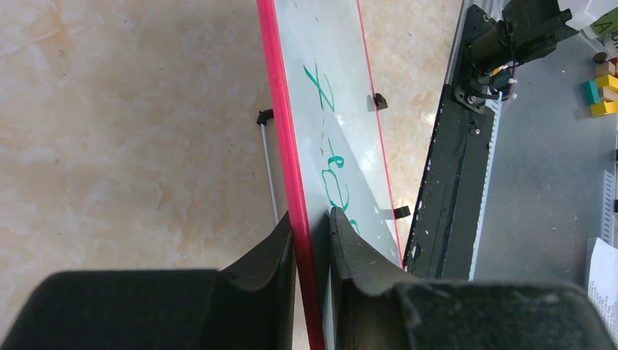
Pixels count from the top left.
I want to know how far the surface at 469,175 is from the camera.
495 mm

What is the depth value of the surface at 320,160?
149 mm

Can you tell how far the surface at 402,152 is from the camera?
450 mm

